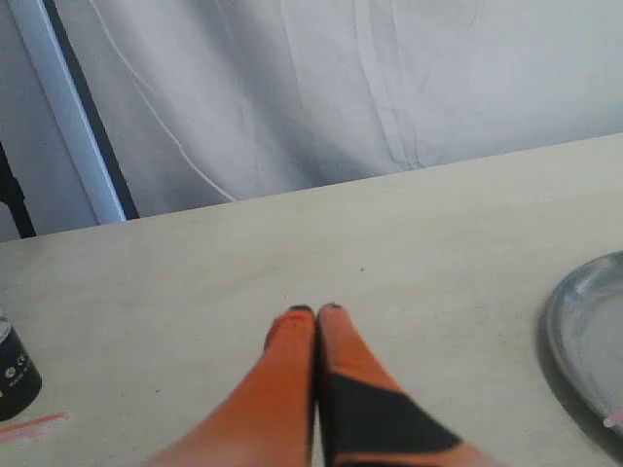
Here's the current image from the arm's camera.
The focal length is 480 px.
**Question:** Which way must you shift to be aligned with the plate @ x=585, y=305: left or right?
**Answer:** right

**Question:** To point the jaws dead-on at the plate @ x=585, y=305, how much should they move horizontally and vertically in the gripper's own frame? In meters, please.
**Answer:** 0.218 m to the right, then 0.134 m down

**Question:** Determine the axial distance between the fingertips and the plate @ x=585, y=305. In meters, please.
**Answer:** 0.235 m

